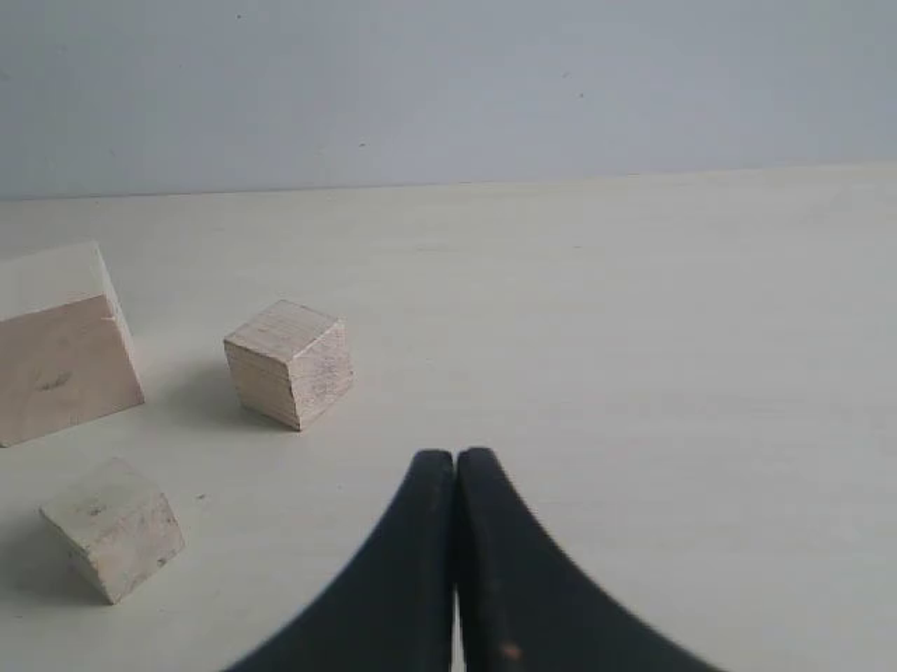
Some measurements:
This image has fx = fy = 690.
Question: The small cube seen at (114,518) is the goal: which vertical direction on screen gets the large cube seen at (66,370) there?
Answer: down

Question: In the camera image, which side of the large cube seen at (66,370) is the gripper on: left or right?
Answer: right

Question: Horizontally in the image, which side of the gripper is the small cube seen at (114,518) on?
Answer: left

